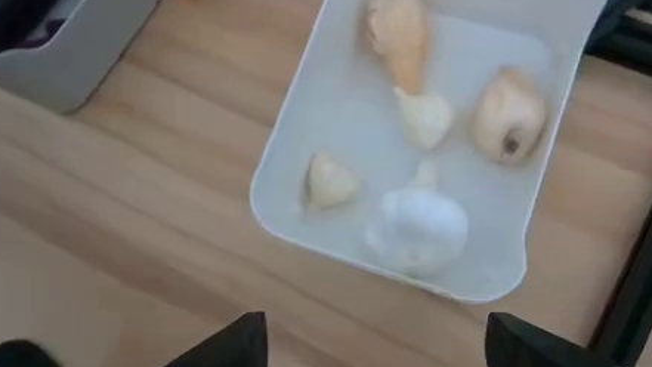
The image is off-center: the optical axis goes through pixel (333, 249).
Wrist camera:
[request] Using camera axes x right, y down, z forward, what displacement in inches would take the gripper's fingertips to the whitish garlic bulb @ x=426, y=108?
[reply] 1.7, -4.1, 7.2
